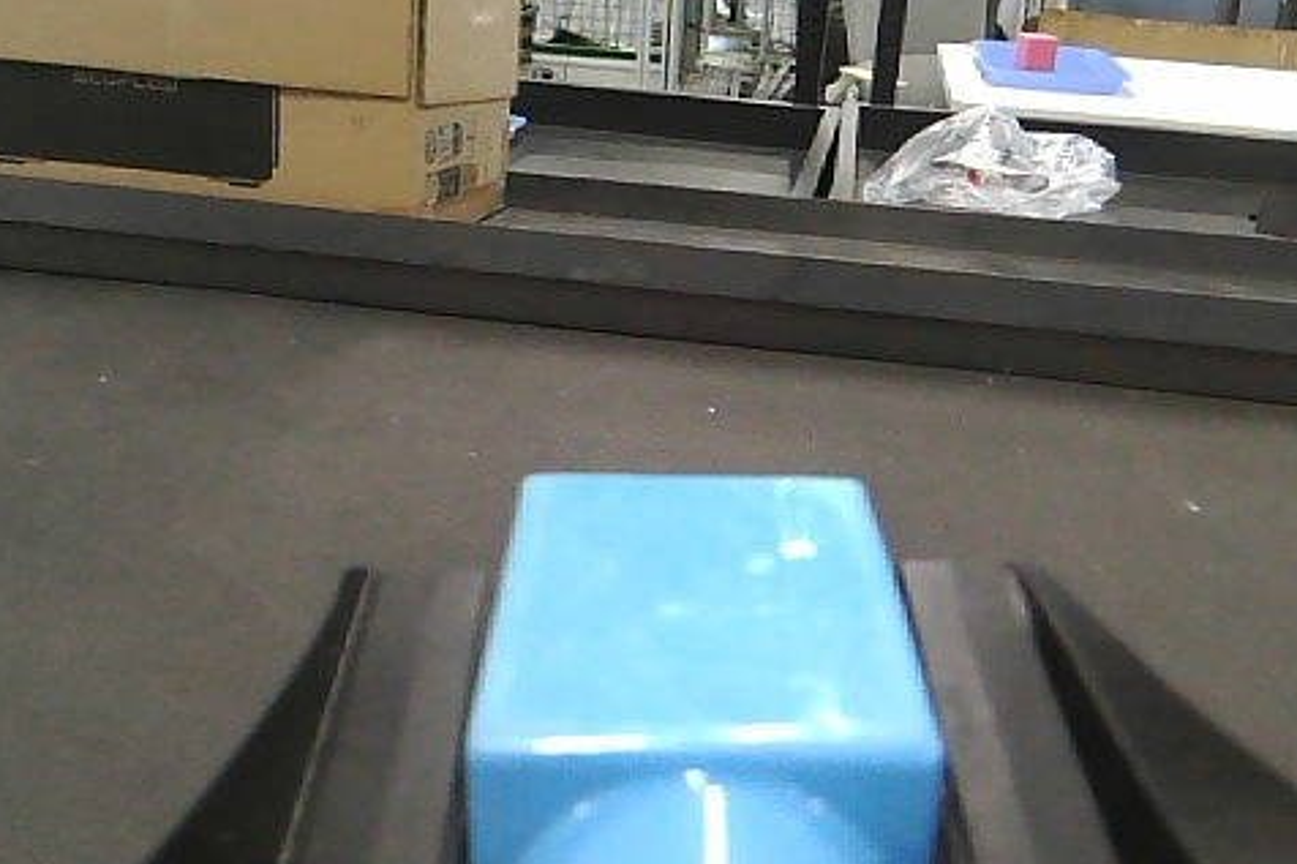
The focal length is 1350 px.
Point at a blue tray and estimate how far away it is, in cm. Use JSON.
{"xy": [1069, 69], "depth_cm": 215.2}
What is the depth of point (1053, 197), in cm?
155.2
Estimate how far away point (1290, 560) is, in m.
0.746
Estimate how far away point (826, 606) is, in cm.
9.5
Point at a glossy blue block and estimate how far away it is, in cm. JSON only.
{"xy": [701, 630], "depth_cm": 9.2}
